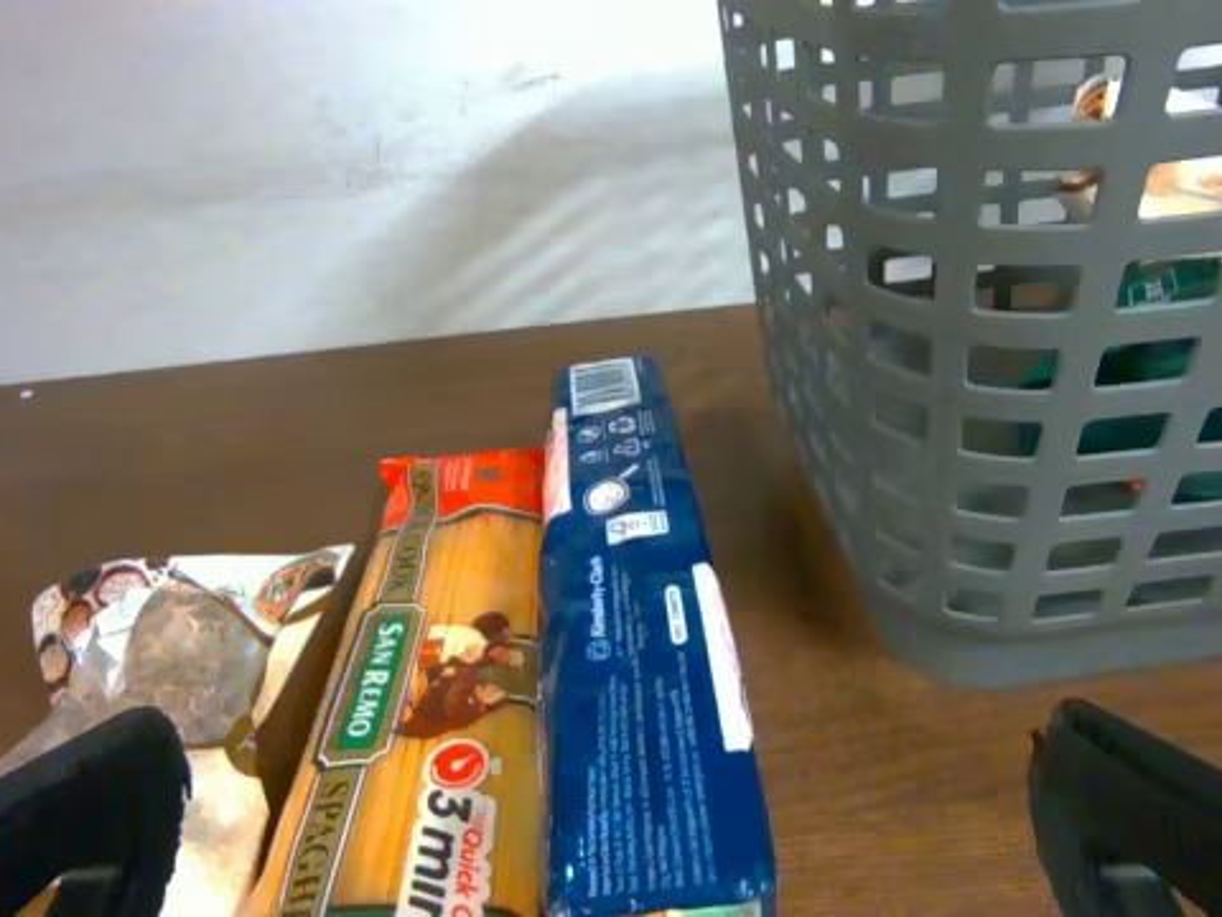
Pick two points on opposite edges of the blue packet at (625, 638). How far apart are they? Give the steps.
Real span ≈ 5.7 cm
Edges: (542, 641), (728, 635)
Span in the image = sqrt((728 - 542)^2 + (641 - 635)^2) = 186 px
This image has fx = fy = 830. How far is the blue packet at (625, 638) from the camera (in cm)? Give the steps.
Distance = focal length * real span / span in the image = 830 * 5.7 / 186 = 25.4 cm
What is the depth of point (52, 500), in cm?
49.0
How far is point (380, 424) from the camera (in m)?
0.525
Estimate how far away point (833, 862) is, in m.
0.255
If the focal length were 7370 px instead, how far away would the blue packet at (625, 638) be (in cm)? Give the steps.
Distance = focal length * real span / span in the image = 7370 * 5.7 / 186 = 225.9 cm
